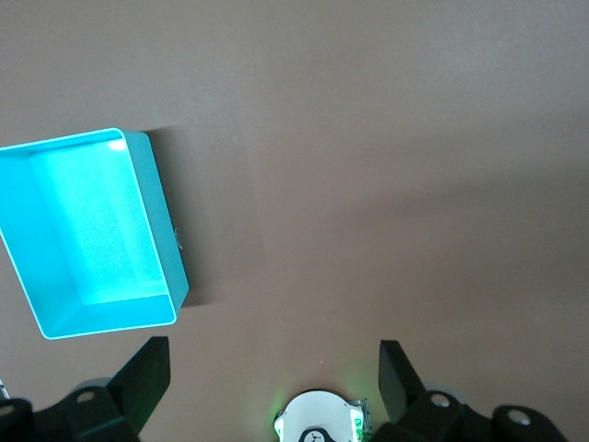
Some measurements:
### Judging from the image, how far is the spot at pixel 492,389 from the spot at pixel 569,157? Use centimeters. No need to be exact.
47cm

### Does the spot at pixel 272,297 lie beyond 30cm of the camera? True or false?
true

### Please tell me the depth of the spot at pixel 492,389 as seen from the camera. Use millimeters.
728mm

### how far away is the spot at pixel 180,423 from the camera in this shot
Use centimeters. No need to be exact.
77cm

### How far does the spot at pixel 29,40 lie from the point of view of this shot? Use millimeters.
568mm

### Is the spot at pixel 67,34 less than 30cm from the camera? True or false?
false

